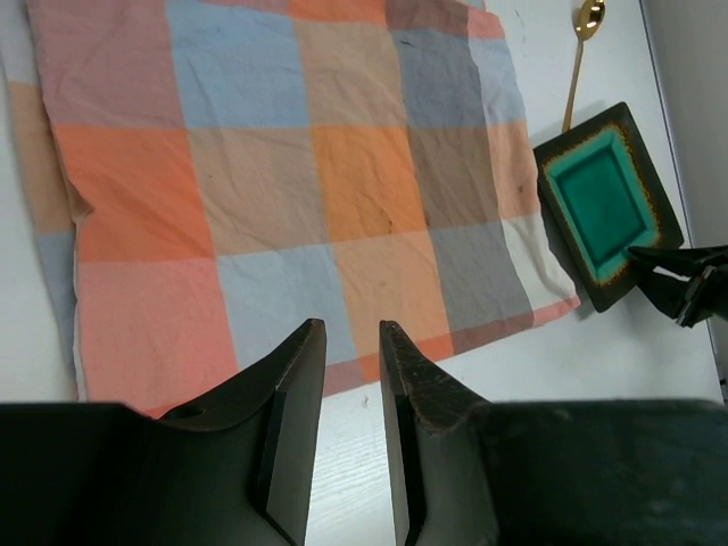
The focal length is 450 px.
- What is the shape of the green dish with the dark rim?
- Rectangular.
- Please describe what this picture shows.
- A gripper is positioned above a white surface holding a multicoloured checked cloth, with a green dish with a dark rim, a gold-coloured spoon and part of another dark gripper at the right.
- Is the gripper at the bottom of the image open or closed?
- It is open.
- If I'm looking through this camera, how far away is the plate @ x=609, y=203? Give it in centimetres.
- I'd say 55.7 cm.
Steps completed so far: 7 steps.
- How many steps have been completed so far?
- 7 steps.
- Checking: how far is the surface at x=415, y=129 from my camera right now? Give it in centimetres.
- The depth is 43.6 cm.
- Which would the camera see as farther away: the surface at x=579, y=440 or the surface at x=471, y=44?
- The more distant is the surface at x=471, y=44.
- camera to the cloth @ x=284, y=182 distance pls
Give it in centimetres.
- Depth: 37.8 cm.
